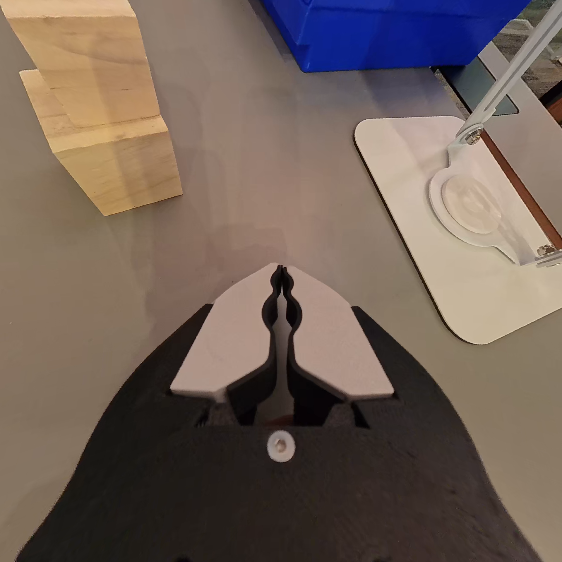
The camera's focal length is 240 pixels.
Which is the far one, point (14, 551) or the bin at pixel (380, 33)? The bin at pixel (380, 33)
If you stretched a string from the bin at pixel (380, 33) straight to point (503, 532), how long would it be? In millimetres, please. About 347 millimetres
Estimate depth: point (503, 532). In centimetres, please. About 4.3 centimetres
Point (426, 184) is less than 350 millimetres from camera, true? Yes
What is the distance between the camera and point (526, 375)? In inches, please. About 7.3 inches
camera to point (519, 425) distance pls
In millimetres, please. About 170 millimetres
